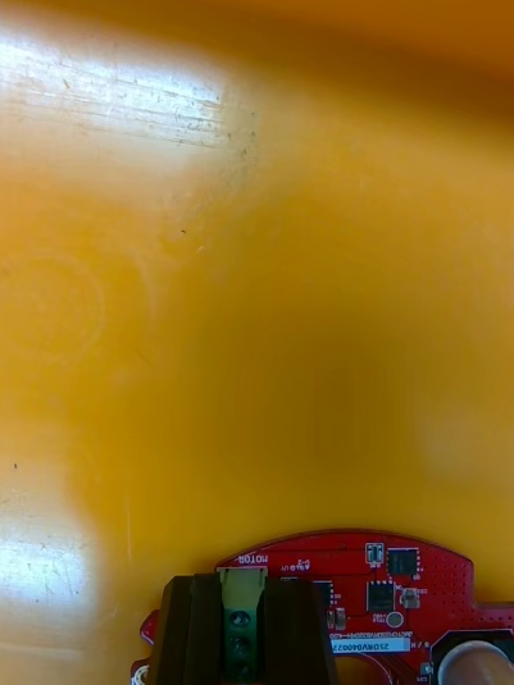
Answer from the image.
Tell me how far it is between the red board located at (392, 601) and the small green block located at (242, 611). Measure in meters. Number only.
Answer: 0.035
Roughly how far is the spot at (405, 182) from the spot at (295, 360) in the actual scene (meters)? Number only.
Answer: 0.038
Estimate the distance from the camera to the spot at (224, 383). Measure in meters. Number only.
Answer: 0.097
